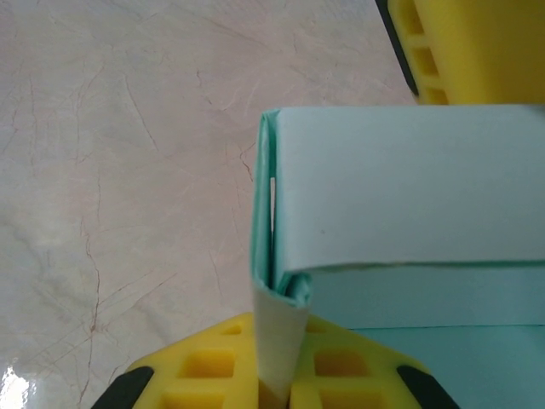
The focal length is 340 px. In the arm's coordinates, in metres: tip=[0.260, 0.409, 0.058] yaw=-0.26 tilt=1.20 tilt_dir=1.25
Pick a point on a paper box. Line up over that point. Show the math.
Paper box: pixel (400, 179)
Going straight down, the gripper lands at: (273, 331)
Gap right in the picture ≈ 0.011 m
Gap up in the picture ≈ 0.001 m
Picture right, in the arm's axes = (cos(yaw), sin(yaw)) = (cos(-0.26), sin(-0.26)) = (0.966, -0.257)
Picture up, in the arm's axes = (-sin(yaw), cos(yaw)) = (0.257, 0.966)
Move = gap right × picture right + gap up × picture up = 0.011 × (0.966, -0.257) + 0.001 × (0.257, 0.966) = (0.011, -0.002) m
New position = tip + move = (0.260, 0.409) + (0.011, -0.002) = (0.271, 0.407) m
Distance to move = √(0.011² + (-0.002)²) = 0.011 m
Lined up to begin with (within 0.02 m)? 0.011 < 0.02, so yes
